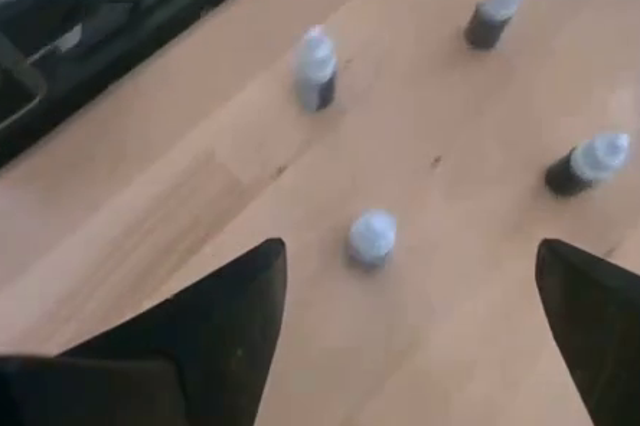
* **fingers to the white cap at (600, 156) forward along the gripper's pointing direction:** 93 millimeters.
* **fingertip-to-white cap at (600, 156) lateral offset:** Right 90 millimeters.
